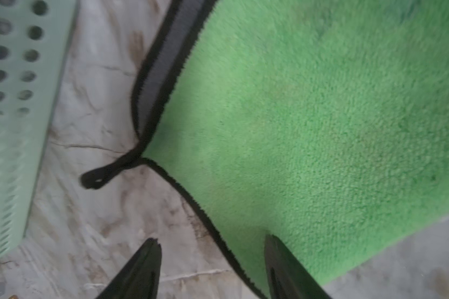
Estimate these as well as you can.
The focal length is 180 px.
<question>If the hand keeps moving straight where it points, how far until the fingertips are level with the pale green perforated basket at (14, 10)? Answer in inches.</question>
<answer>Approximately 1.9 inches.</answer>
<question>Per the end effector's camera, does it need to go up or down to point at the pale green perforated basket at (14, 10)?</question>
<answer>Up.</answer>
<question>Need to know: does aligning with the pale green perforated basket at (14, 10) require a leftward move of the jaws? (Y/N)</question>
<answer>Y.</answer>
